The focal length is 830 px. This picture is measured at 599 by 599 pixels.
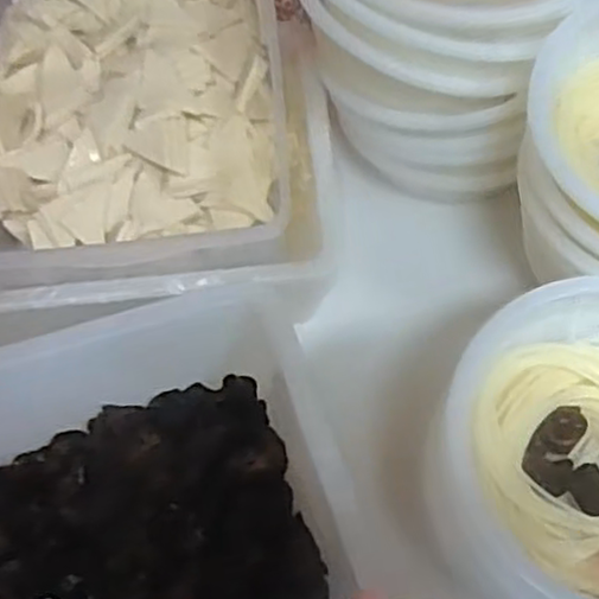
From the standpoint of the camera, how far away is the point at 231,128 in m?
0.586

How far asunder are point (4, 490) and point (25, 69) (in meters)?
0.271

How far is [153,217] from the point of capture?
56.1 cm

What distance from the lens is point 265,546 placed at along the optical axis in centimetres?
48.1

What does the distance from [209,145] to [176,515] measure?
0.804 feet

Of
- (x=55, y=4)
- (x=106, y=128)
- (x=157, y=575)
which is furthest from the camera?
(x=55, y=4)

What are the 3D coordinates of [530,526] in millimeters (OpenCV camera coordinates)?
(115, 113, 396)

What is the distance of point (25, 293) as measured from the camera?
52.7cm

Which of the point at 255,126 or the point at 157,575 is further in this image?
the point at 255,126

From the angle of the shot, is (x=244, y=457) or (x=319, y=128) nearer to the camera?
(x=244, y=457)

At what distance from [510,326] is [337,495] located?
13.3 centimetres

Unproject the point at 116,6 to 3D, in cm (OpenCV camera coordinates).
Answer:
(-12.7, -20.7, 62.8)

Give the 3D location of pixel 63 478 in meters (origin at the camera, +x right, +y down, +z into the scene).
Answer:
(-0.140, 0.109, 0.518)

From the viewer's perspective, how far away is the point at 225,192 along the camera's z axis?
576 mm

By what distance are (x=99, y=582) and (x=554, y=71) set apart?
398 millimetres

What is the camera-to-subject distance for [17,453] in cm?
54.0

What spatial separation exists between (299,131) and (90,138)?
0.464 feet

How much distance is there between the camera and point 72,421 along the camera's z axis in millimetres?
546

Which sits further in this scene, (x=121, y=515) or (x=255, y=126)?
(x=255, y=126)

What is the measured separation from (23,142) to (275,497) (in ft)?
0.922

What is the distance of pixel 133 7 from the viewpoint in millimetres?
625

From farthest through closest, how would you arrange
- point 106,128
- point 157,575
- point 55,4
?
point 55,4, point 106,128, point 157,575

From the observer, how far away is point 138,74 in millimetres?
570
